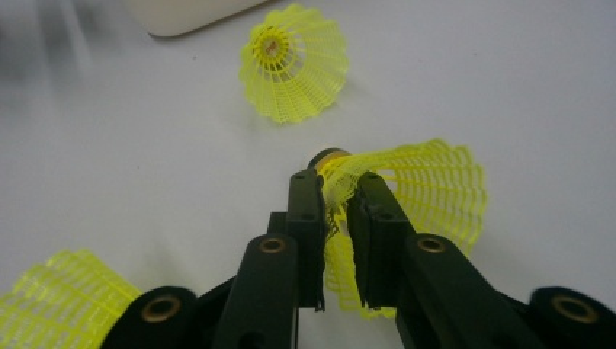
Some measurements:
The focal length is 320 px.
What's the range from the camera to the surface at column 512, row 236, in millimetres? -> 143 mm
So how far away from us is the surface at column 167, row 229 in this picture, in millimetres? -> 161 mm
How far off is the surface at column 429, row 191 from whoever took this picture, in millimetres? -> 141 mm
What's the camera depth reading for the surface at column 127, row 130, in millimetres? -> 208 mm
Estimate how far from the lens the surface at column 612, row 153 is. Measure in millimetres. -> 163 mm
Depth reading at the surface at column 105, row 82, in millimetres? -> 241 mm
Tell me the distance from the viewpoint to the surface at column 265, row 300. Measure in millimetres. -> 57 mm
